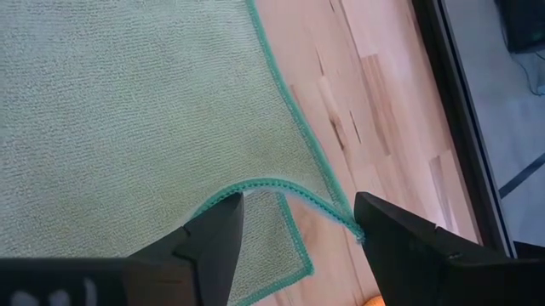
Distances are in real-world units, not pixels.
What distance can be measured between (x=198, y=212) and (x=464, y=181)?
28.6cm

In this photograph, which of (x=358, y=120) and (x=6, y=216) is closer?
(x=6, y=216)

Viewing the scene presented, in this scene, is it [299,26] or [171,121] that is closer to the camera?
[171,121]

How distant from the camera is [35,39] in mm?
145

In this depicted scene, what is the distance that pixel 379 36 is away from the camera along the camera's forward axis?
25.7 cm

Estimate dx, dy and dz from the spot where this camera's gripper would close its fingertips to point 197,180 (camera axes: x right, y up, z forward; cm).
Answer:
(-5.9, 0.2, 6.6)

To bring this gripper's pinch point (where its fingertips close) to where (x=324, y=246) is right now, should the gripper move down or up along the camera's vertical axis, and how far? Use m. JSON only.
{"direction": "down", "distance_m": 0.053}

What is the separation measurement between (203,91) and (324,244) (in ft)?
0.476

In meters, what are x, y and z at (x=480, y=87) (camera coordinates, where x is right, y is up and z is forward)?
(1.388, 0.448, 1.824)

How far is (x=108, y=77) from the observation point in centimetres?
15.9

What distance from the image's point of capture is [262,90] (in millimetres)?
200

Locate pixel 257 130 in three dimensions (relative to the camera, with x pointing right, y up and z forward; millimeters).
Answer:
(-11, 17, 196)

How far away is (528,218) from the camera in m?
1.965

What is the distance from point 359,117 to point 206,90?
133 millimetres

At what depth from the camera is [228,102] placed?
18.8 centimetres

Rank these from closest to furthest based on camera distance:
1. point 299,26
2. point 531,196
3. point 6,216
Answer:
point 6,216
point 299,26
point 531,196

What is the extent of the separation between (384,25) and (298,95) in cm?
12.7

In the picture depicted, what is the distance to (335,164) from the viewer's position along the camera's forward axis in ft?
0.735

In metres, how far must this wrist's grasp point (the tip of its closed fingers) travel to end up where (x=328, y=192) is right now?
0.114

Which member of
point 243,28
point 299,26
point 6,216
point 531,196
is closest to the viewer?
point 6,216

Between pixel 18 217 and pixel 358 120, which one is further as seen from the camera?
pixel 358 120

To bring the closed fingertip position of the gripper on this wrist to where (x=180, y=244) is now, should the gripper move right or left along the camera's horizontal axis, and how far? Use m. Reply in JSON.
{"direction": "left", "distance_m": 0.032}

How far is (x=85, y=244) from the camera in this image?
0.148 metres

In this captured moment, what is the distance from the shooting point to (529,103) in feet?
6.827

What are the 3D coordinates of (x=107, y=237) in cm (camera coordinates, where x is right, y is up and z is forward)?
(-9.2, -4.6, 15.2)

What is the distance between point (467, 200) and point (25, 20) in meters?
0.397

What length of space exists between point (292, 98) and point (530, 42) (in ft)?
8.414
